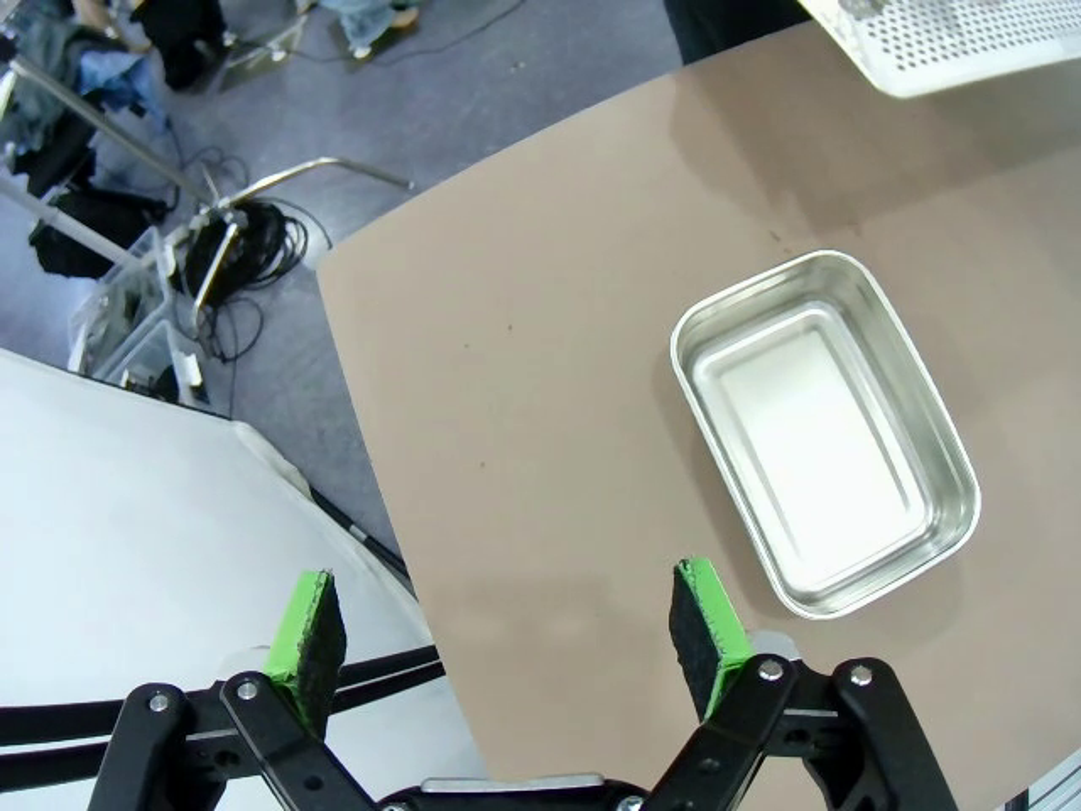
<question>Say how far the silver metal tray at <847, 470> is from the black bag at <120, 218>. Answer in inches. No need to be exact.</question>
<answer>90</answer>
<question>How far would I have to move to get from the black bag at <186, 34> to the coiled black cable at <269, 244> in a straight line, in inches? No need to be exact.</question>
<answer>45</answer>
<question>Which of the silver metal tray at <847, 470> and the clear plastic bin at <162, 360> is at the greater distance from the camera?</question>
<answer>clear plastic bin</answer>
